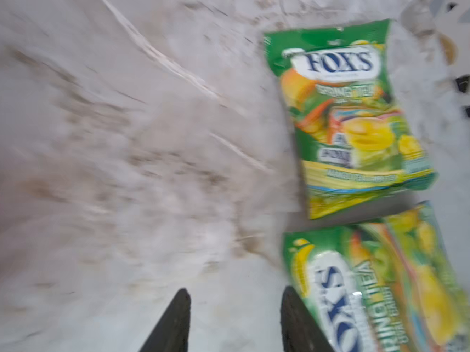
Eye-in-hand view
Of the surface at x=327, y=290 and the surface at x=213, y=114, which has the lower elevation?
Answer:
the surface at x=213, y=114
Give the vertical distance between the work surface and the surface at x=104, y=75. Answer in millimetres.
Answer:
0 mm
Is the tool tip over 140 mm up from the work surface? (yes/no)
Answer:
no
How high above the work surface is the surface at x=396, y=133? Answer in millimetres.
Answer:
34 mm
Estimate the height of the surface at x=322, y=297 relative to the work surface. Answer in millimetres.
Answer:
28 mm
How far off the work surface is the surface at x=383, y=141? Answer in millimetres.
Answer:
37 mm
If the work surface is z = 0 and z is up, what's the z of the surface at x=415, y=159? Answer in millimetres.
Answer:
33 mm
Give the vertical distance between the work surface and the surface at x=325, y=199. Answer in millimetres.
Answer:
27 mm
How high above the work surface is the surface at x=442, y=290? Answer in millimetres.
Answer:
36 mm
